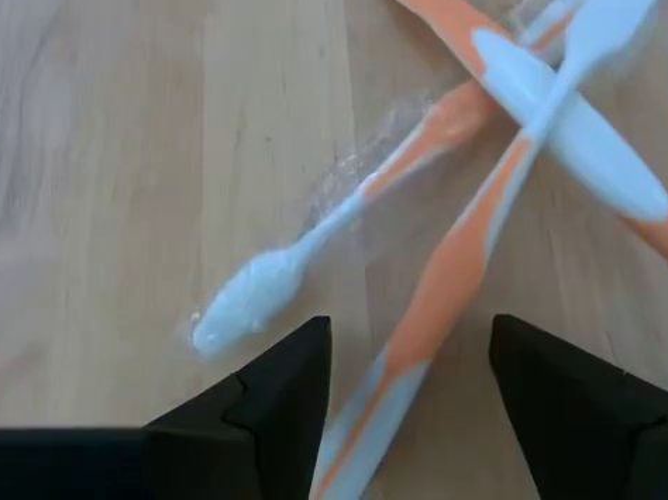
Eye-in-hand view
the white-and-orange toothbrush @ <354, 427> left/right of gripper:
left
